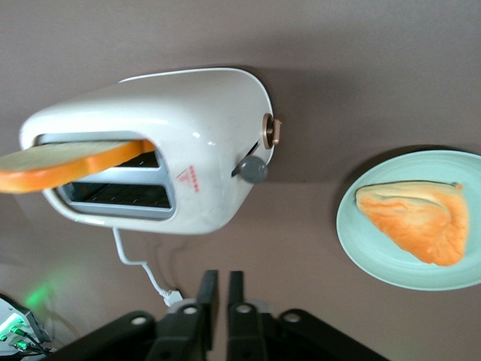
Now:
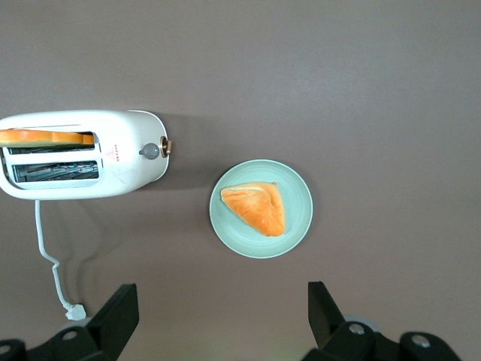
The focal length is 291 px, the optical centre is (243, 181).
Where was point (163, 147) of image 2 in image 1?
[267, 132]
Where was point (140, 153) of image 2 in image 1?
[234, 173]
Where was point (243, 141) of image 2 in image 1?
[406, 111]
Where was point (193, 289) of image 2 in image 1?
[304, 298]
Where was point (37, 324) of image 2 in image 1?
[142, 296]
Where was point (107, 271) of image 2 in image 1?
[201, 265]
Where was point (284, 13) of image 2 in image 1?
out of view
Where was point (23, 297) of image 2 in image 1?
[125, 273]
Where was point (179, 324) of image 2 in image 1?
hidden
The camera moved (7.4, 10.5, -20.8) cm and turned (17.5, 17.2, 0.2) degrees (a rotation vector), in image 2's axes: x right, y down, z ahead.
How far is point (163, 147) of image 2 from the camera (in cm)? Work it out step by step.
Same point in image 1: (267, 132)
Lens distortion: small
Corrected for the turn = (267, 132) rotated by (-17.5, -17.2, -0.2) degrees = (178, 222)
Shift in y = 222 - 147 = 75 px
Pixels from centre = 222 - 181 = 41 px
Depth = (focal length × move down - pixels from centre × move ahead) / shift = (291 × 10.5 - 41 × (-20.8)) / 75 = (3055.5 - (-852.8)) / 75 = 3908.3 / 75 = 52.1 cm
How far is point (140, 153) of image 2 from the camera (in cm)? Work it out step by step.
Same point in image 1: (234, 173)
Lens distortion: small
Corrected for the turn = (234, 173) rotated by (-17.5, -17.2, -0.2) degrees = (140, 267)
Shift in y = 267 - 153 = 114 px
Pixels from centre = 267 - 181 = 86 px
Depth = (focal length × move down - pixels from centre × move ahead) / shift = (291 × 10.5 - 86 × (-20.8)) / 114 = (3055.5 - (-1788.8)) / 114 = 4844.3 / 114 = 42.5 cm
